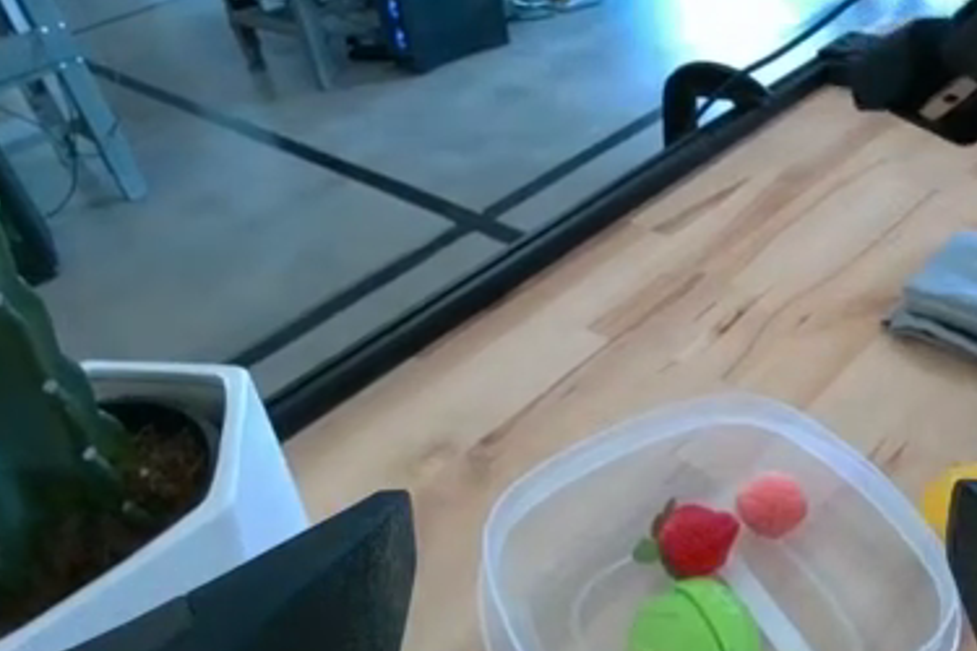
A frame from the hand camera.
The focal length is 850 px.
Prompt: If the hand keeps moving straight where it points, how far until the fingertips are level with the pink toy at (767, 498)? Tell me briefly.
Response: It's 0.252 m.

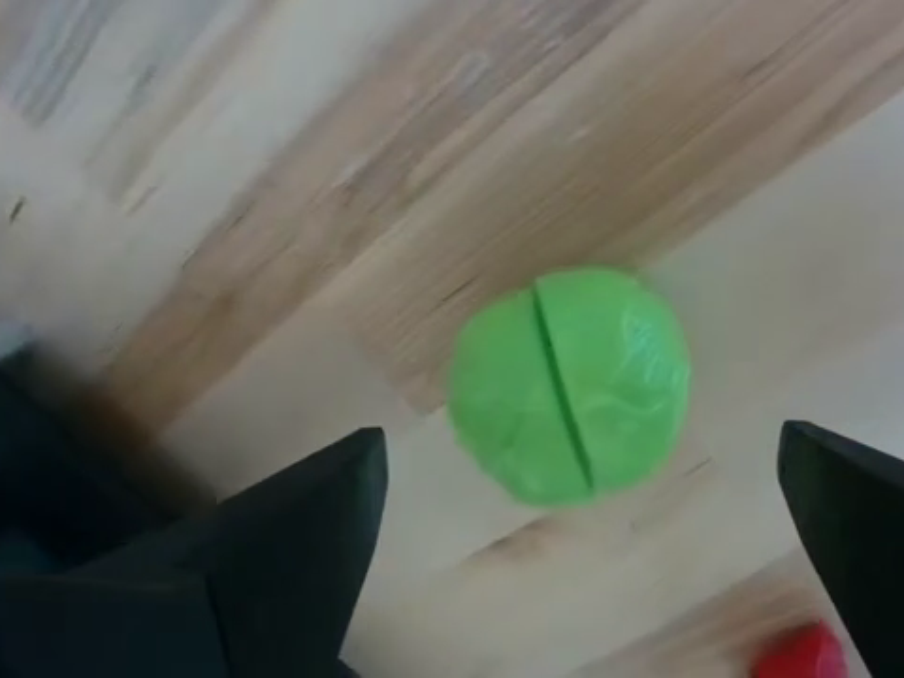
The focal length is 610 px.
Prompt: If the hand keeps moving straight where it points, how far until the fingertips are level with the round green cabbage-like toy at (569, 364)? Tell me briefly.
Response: It's 0.010 m.

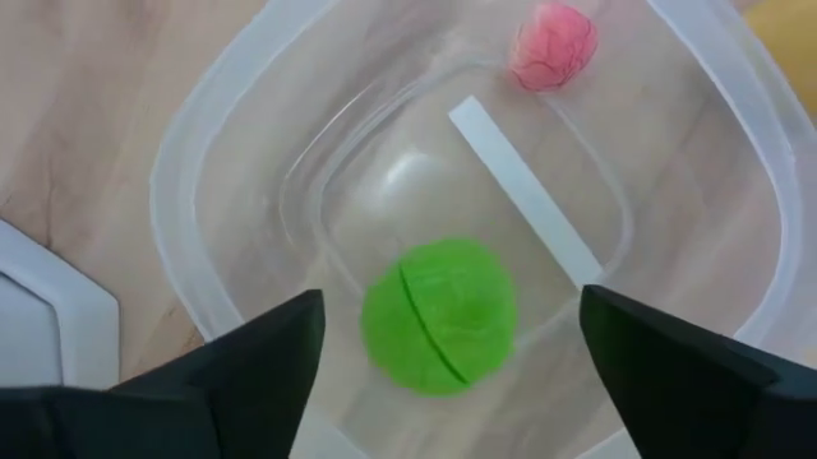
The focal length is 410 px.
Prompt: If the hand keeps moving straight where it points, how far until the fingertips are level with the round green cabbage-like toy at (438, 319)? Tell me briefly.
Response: It's 0.011 m.

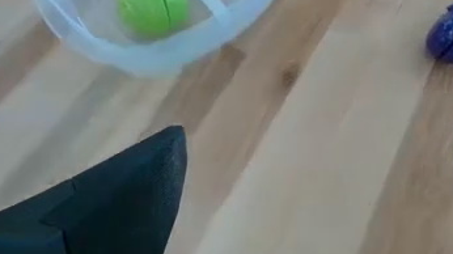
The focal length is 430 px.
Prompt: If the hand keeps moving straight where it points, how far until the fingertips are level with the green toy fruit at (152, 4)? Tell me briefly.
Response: It's 0.200 m.

